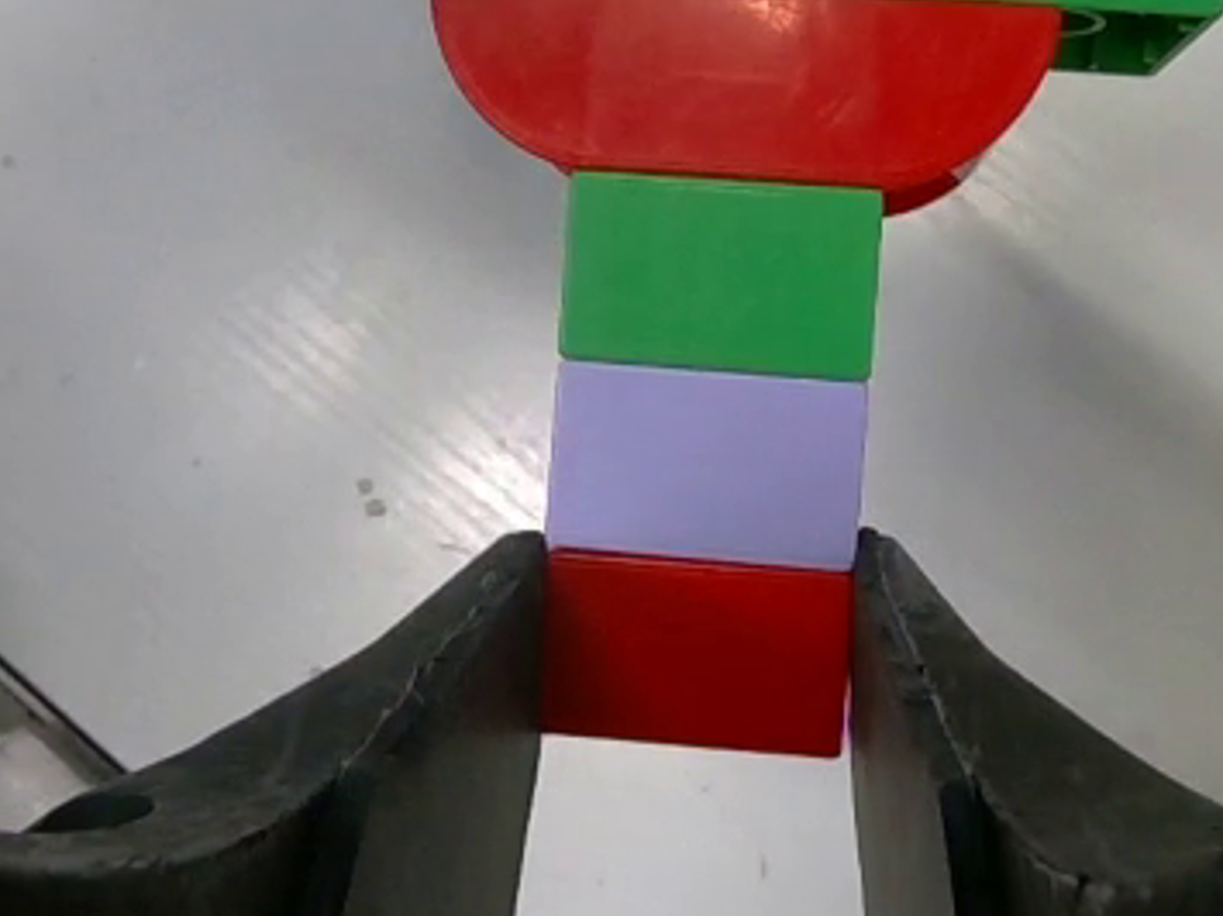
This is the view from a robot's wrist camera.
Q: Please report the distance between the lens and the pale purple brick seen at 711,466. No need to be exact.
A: 14 centimetres
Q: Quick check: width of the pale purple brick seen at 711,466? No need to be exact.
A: 2 centimetres
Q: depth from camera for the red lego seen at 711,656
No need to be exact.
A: 14 centimetres
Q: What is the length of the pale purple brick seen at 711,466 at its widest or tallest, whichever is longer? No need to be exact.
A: 3 centimetres
